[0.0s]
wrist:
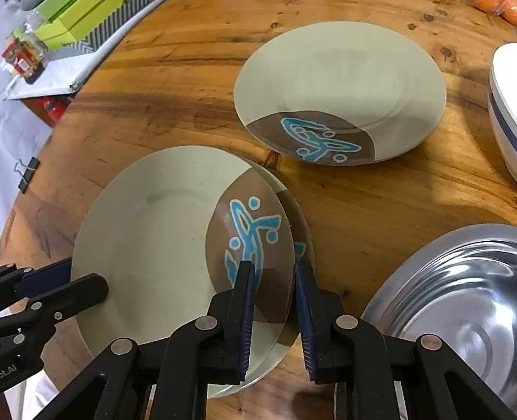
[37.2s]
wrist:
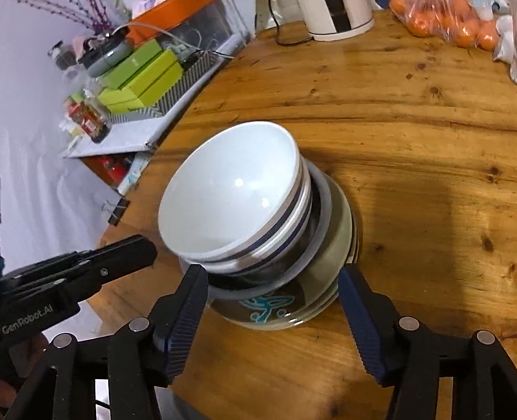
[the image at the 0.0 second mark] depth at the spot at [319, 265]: 14.4 cm
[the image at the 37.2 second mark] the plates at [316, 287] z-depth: 18.5 cm
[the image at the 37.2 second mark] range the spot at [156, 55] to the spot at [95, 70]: 16.5 cm
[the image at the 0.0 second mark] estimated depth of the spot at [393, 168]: 15.2 cm
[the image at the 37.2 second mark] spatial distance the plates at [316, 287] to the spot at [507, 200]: 18.7 cm
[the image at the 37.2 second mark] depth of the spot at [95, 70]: 53.8 cm
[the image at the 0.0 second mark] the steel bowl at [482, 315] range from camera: 10.1 cm
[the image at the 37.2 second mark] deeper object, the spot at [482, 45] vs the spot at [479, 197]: the spot at [482, 45]
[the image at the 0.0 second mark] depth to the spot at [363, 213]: 14.7 cm
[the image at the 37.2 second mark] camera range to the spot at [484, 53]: 26.2 cm
